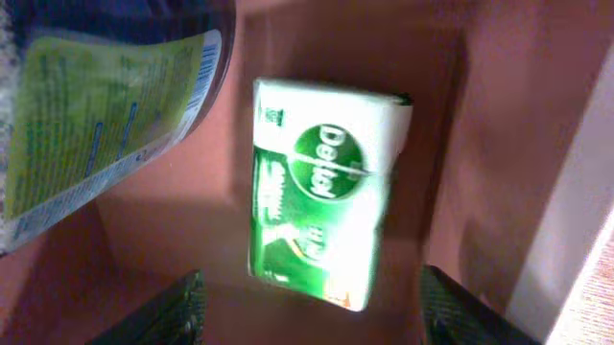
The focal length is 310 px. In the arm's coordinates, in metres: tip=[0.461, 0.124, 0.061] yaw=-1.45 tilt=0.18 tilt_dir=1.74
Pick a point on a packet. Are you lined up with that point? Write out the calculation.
Packet: at (321, 193)
Going straight down, the gripper lands at: (319, 221)
Offset right in the picture ≈ 0.000 m
Offset up in the picture ≈ 0.012 m
Picture right, in the arm's axes = (cos(yaw), sin(yaw)) = (cos(-1.45), sin(-1.45)) = (0.121, -0.993)
Picture up, in the arm's axes = (-sin(yaw), cos(yaw)) = (0.993, 0.121)
Move = offset right * picture right + offset up * picture up = 0.000 * (0.121, -0.993) + 0.012 * (0.993, 0.121) = (0.012, 0.001) m
Goal = tip + move = (0.461, 0.124) + (0.012, 0.001) = (0.473, 0.125) m
Length of the move = sqrt(0.012^2 + 0.001^2) = 0.012 m
Lined up (within 0.02 m)? 0.012 < 0.02, so yes
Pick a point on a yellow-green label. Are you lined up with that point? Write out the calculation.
Yellow-green label: at (97, 106)
Going straight down, the gripper lands at: (319, 221)
Offset right in the picture ≈ -0.049 m
Offset up in the picture ≈ 0.054 m
Picture right, in the arm's axes = (cos(yaw), sin(yaw)) = (cos(-1.45), sin(-1.45)) = (0.121, -0.993)
Picture up, in the arm's axes = (-sin(yaw), cos(yaw)) = (0.993, 0.121)
Move = offset right * picture right + offset up * picture up = -0.049 * (0.121, -0.993) + 0.054 * (0.993, 0.121) = (0.048, 0.055) m
Goal = tip + move = (0.461, 0.124) + (0.048, 0.055) = (0.509, 0.179) m
Length of the move = sqrt(0.048^2 + 0.055^2) = 0.073 m
Lined up (within 0.02 m)? 0.073 >= 0.02, so no
